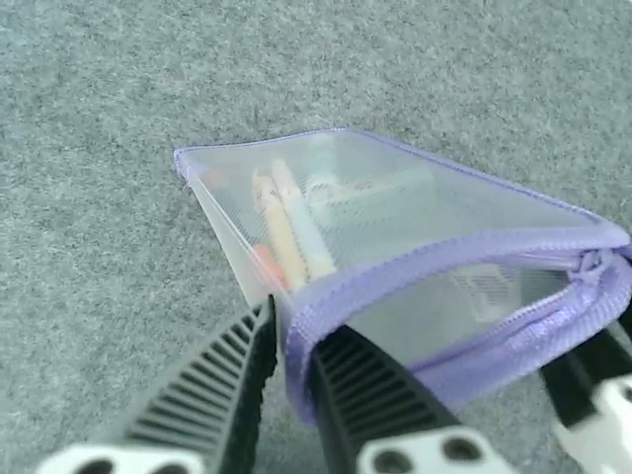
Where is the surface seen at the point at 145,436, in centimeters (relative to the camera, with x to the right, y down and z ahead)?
(-3.0, 3.5, 7.9)

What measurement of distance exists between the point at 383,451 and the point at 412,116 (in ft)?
0.95

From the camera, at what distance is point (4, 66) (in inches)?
10.57

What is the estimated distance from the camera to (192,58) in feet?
0.97

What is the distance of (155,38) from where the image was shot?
29.4 centimetres

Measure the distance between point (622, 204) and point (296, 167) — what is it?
0.28 meters

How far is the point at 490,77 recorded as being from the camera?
0.35m

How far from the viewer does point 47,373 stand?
24.9 cm

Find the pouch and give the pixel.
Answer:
(395, 248)

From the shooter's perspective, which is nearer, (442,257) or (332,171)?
(442,257)

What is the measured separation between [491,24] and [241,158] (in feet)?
0.79

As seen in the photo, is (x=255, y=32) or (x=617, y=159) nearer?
(x=255, y=32)

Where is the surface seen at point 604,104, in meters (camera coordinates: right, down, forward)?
(0.243, -0.110, 0.374)

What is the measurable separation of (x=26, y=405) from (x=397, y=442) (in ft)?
0.81

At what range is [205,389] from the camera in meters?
0.09

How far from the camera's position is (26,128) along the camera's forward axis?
0.27 metres

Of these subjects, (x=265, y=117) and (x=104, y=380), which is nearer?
(x=104, y=380)

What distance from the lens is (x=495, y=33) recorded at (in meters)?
0.36
